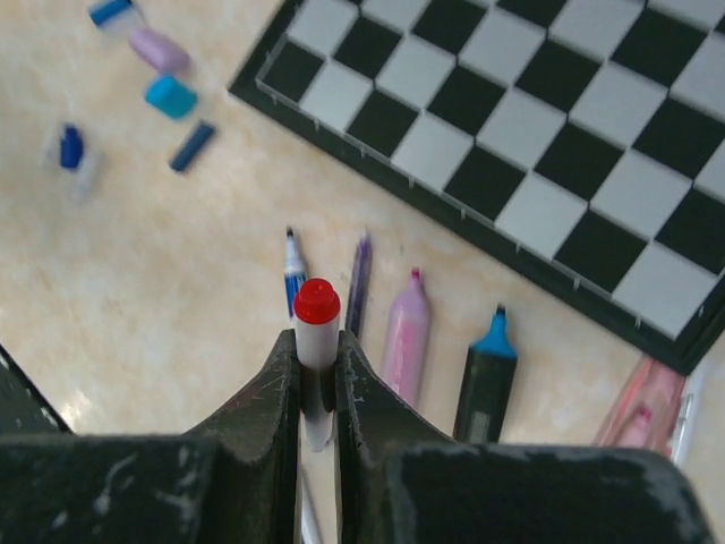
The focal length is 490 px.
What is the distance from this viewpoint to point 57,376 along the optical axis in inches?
14.08

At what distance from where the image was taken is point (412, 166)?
0.292 meters

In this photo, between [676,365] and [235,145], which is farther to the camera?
[235,145]

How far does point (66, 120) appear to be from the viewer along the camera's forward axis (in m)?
0.374

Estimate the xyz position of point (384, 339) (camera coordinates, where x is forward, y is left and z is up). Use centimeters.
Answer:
(30.5, -1.3, -4.2)

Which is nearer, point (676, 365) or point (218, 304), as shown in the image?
point (676, 365)

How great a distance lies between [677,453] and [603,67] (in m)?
0.209

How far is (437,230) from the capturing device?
306 mm

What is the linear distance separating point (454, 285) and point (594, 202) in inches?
3.47

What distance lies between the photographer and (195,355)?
334 mm

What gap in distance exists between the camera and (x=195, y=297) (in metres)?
0.338

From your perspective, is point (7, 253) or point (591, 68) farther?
point (7, 253)

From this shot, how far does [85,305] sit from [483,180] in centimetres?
29.7

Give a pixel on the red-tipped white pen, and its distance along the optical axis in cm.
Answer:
[316,321], 9.9 cm

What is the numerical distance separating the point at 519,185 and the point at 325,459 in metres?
0.203

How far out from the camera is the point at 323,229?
1.056 ft

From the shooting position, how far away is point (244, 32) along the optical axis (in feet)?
1.136

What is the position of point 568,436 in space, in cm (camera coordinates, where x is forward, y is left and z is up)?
(28.2, -11.6, -9.3)
